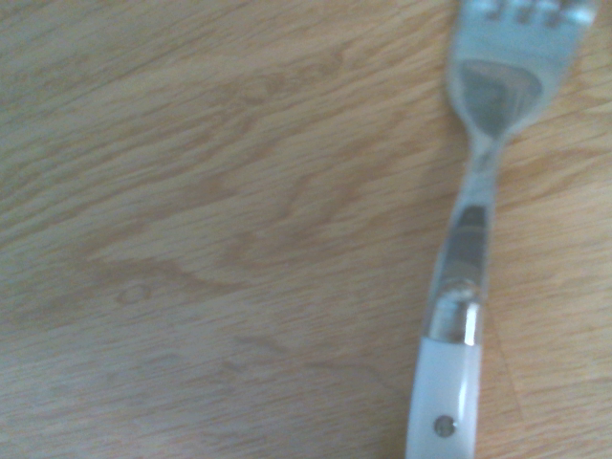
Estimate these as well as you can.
Input: how far is the point at (174, 192) from the point at (500, 83) in real life
1) 571 millimeters
2) 161 millimeters
3) 303 millimeters
4) 86 millimeters
Output: 4)
Input: What distance separates the point at (83, 420) from the point at (388, 313)?
1) 48 millimeters
2) 27 millimeters
3) 155 millimeters
4) 86 millimeters
Output: 4)
Input: From the camera's point of view, is the point at (500, 83) more than 60 millimeters away?
1) Yes
2) No
Output: 1)
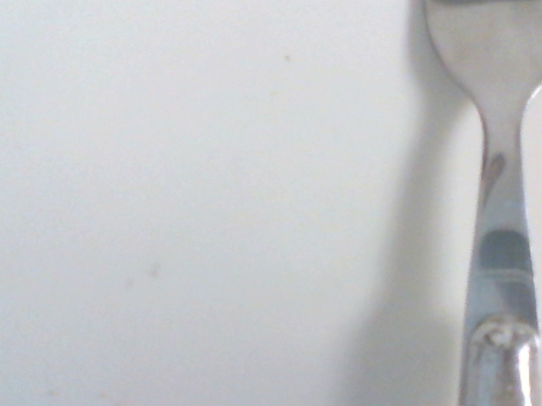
Input: how far is the point at (229, 316) from the point at (211, 45) in real life
1) 212 millimeters
2) 51 millimeters
3) 25 millimeters
4) 104 millimeters
Output: 2)
Input: What distance separates the point at (140, 310) from the point at (129, 344)?
Output: 7 millimeters.
Input: From the camera's point of view, is the point at (129, 344) more than 400 millimeters away?
1) No
2) Yes
Output: 1)
